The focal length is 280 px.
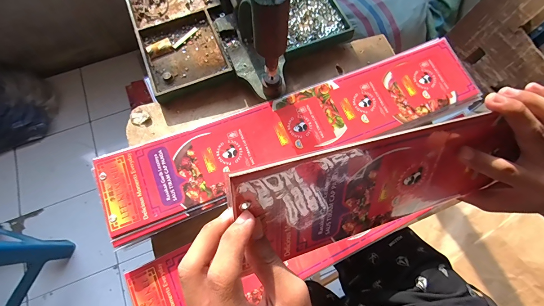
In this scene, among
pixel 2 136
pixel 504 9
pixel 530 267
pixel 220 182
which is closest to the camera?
pixel 220 182

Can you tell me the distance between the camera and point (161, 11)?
0.52 meters

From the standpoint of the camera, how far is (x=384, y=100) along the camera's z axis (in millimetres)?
435

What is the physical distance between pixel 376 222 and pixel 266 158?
17.6 centimetres

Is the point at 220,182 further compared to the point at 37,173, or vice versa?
the point at 37,173

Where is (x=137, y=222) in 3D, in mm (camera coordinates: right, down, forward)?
(-171, 88, 353)

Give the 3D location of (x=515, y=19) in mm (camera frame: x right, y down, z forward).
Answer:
(946, -520, 1079)

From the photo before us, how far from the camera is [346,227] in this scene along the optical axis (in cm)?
25.8

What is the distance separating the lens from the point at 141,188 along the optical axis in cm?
36.8

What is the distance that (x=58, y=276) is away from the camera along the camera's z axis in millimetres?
1037

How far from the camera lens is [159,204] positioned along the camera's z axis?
0.36 meters

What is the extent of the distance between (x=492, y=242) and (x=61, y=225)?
1.64 meters

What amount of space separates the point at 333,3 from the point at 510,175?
1.329ft

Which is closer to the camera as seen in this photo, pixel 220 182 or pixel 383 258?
pixel 220 182

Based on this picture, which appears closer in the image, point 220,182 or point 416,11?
point 220,182

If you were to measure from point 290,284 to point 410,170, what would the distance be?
148mm

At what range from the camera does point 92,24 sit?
1259 mm

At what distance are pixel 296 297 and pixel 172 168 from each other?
0.853 ft

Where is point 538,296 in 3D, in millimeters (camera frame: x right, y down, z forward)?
(911, 490, 949)

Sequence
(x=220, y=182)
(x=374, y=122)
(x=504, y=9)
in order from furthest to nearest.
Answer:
(x=504, y=9) → (x=374, y=122) → (x=220, y=182)

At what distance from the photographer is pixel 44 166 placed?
1.23 m

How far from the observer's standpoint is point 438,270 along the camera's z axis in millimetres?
440

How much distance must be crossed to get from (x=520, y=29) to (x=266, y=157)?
1288mm
